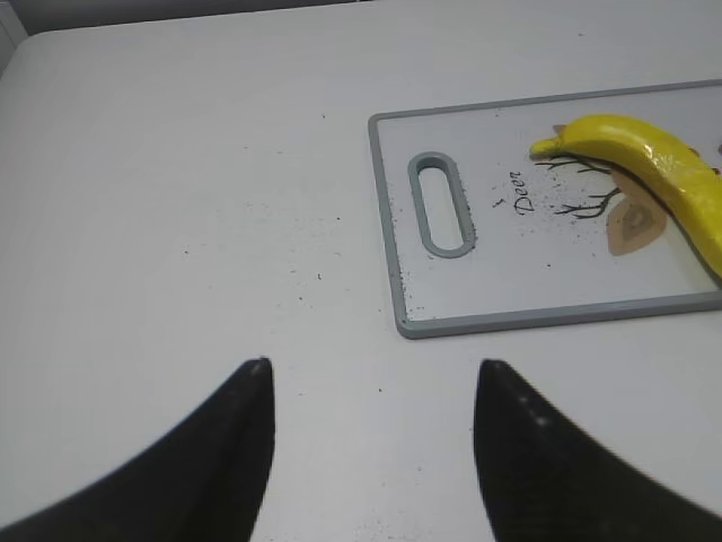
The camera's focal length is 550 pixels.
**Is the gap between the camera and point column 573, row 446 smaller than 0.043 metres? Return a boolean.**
False

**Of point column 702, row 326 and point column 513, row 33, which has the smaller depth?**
Pretty sure it's point column 702, row 326.

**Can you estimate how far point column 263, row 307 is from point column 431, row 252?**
Close to 0.127 metres.

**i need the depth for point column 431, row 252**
0.404 metres or so.

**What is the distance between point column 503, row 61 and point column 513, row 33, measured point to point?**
roughly 0.050 metres

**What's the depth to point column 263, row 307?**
0.390 metres from the camera.

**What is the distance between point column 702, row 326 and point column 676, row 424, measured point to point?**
Looks like 0.074 metres.

